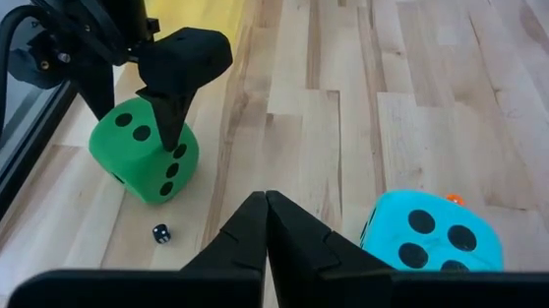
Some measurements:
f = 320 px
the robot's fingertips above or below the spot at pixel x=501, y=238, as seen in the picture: above
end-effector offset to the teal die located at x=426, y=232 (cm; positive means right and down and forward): [11.7, 7.1, 8.4]
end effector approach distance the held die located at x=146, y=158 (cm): 16.3
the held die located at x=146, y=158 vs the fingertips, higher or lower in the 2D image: higher
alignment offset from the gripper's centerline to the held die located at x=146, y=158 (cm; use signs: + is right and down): [-9.0, 5.0]
